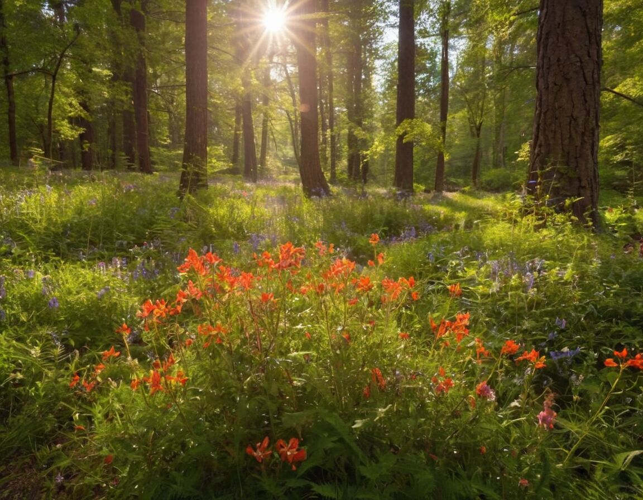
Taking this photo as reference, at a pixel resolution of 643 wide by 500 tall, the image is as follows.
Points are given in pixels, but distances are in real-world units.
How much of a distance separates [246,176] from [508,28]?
1438 cm

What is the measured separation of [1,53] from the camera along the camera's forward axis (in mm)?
12156

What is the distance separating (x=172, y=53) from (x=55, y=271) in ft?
47.0

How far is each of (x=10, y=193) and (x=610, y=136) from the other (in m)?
16.1

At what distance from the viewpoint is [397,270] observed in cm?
358

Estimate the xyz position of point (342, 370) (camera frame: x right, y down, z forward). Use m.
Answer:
(0.08, 0.48, 1.39)

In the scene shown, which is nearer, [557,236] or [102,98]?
[557,236]

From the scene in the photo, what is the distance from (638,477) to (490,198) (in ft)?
42.3

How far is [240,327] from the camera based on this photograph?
1.70 metres

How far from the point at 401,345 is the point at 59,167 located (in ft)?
63.6

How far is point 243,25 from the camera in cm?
1750

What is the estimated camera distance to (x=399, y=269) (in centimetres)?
359

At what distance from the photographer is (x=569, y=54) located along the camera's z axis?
4.12 meters

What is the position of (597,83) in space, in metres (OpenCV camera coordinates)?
(3.29, -1.99, 4.16)

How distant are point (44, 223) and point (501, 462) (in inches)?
180

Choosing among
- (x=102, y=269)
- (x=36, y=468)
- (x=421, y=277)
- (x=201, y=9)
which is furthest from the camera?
(x=201, y=9)

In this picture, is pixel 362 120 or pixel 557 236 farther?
pixel 362 120

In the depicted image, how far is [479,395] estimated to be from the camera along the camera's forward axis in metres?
1.42

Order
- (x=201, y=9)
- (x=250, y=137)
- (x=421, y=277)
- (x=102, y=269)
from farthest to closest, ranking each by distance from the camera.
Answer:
(x=250, y=137), (x=201, y=9), (x=421, y=277), (x=102, y=269)

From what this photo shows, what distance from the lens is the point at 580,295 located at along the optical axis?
101 inches

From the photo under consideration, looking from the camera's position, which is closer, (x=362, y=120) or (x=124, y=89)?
(x=124, y=89)

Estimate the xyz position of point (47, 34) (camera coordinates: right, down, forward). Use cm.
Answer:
(-837, -659, 1068)

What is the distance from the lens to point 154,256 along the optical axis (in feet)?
12.6
